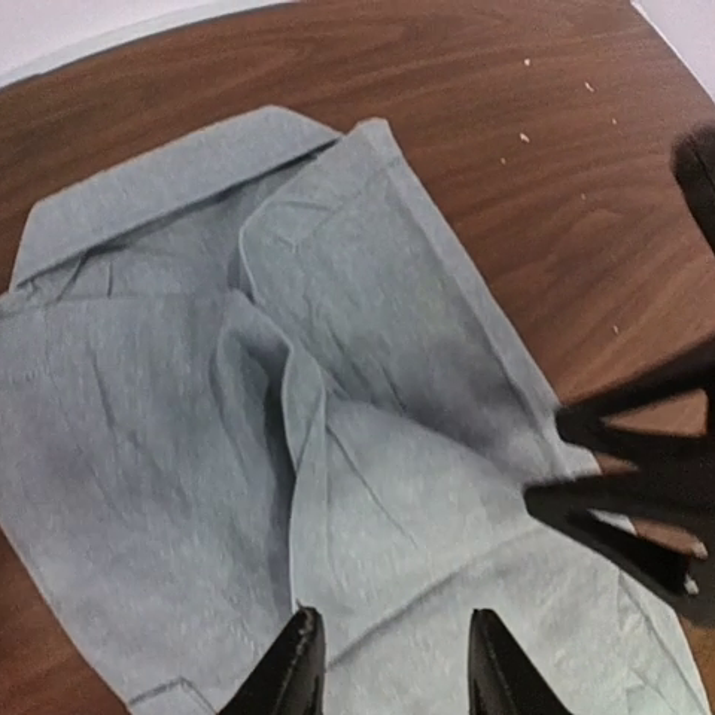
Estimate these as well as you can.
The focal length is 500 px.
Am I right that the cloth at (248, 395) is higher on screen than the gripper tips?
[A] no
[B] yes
[B]
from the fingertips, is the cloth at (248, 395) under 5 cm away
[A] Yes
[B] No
[B]
